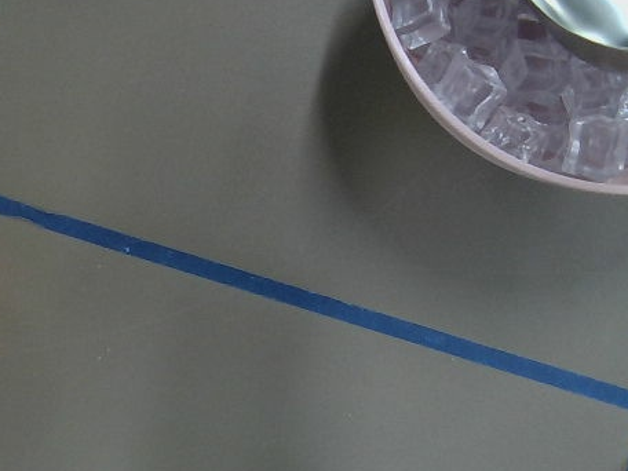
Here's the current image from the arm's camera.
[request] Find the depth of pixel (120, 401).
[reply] 13.2 in
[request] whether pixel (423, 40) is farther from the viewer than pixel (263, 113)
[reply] No
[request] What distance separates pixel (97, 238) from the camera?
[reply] 13.4 in
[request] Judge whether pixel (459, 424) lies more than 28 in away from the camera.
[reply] No
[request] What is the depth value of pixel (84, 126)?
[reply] 13.5 in
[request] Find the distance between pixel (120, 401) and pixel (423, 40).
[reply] 9.3 in
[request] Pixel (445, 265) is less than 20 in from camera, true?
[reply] Yes
